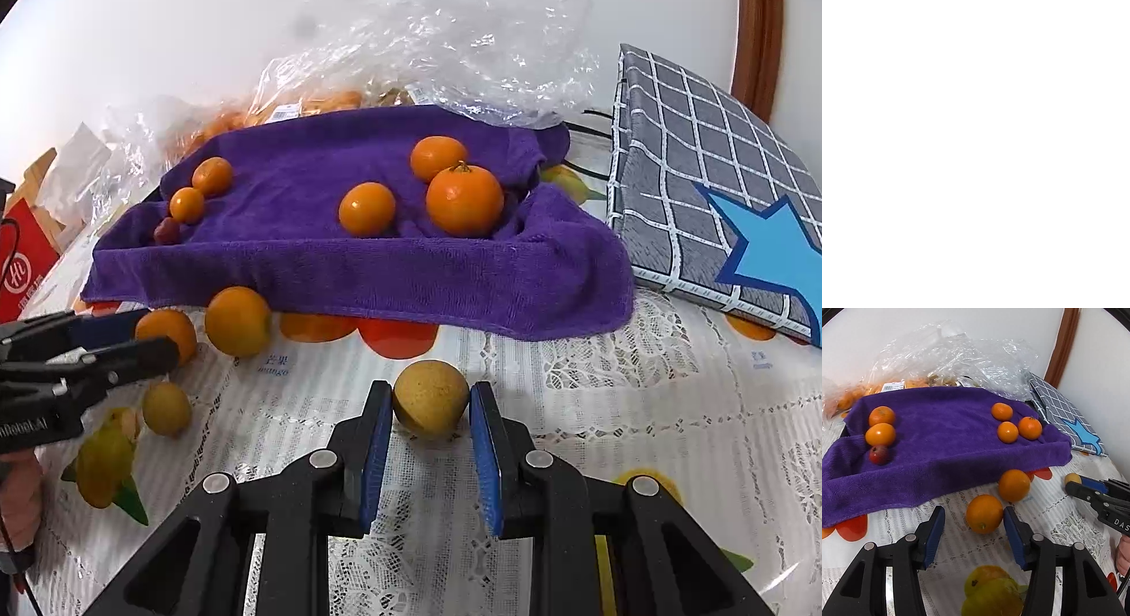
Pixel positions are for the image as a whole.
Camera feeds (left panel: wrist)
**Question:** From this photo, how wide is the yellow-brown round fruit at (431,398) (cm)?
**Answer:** Somewhere near 2.5 cm.

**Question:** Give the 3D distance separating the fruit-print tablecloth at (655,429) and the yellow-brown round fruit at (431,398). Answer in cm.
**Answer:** The distance is about 9.3 cm.

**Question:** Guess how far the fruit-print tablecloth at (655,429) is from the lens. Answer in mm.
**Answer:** 116 mm or so.

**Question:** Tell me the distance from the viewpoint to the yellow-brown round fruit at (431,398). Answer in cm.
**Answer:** 10.8 cm.

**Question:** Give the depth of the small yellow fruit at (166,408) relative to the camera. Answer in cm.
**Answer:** The small yellow fruit at (166,408) sits about 12.1 cm away.

